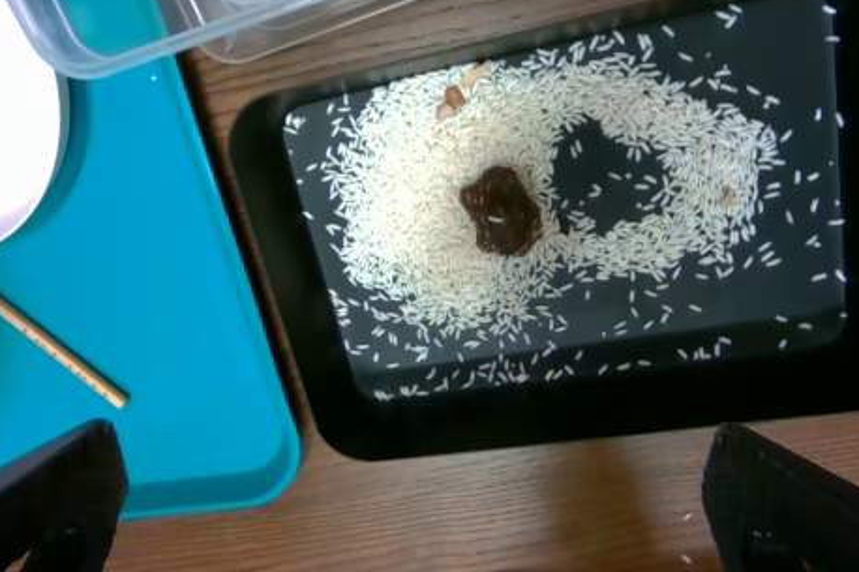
1. lateral offset of the black tray near (x=848, y=366) from the gripper fingers?
I'd say 8.1 in to the right.
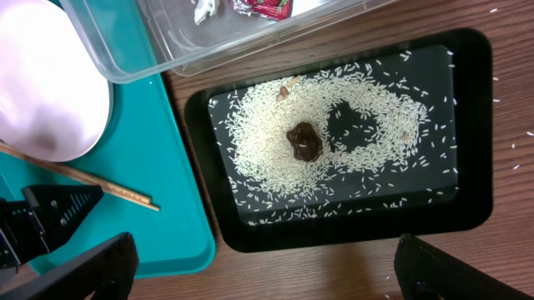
2. lateral offset of the black tray near (x=459, y=211) from the gripper fingers?
I'd say 8.1 in to the right.
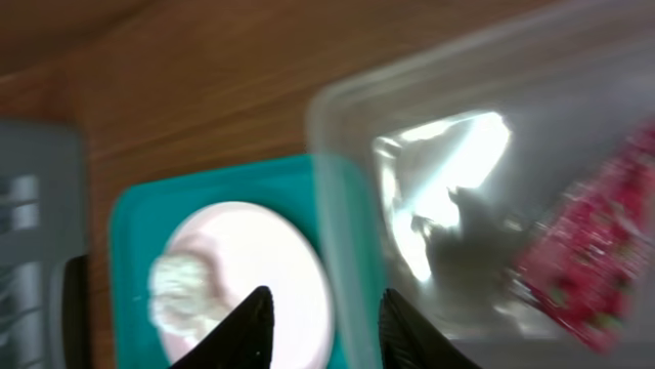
3. lateral offset of the round pinkish-white plate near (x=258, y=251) from the gripper fingers?
I'd say 2.4 in to the left.
